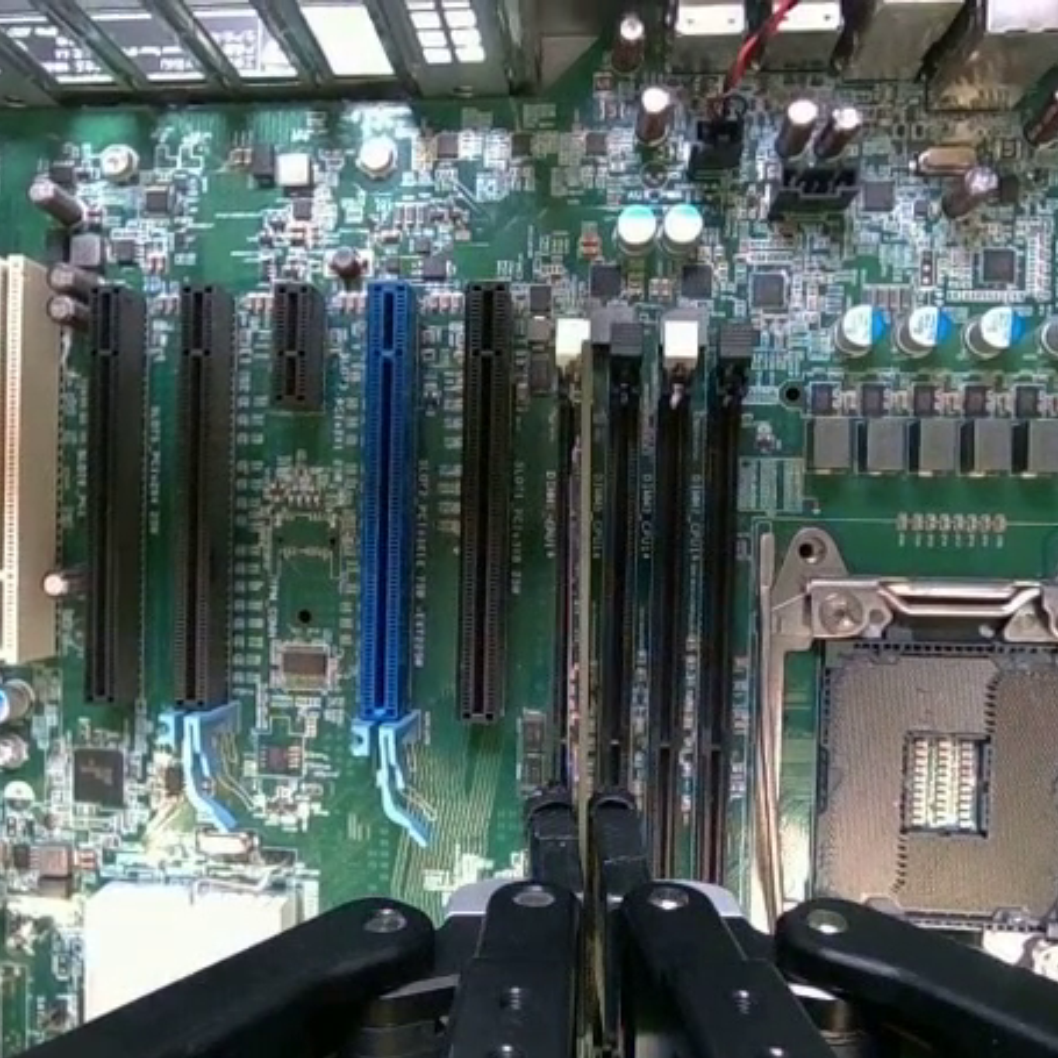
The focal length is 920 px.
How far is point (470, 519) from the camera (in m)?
0.191
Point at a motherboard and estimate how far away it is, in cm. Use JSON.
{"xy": [677, 440], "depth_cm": 18.8}
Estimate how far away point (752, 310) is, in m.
0.191
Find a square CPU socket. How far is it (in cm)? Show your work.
Position in the image: (945, 742)
Opposite edges: (941, 921), (954, 647)
Span in pixels = √((954 - 941)² + (921 - 647)²) = 274 px
Actual span ≈ 5.7 cm
Depth = focal length × actual span / span in pixels = 920 × 5.7 / 274 = 19.1 cm
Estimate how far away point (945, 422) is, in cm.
18.2
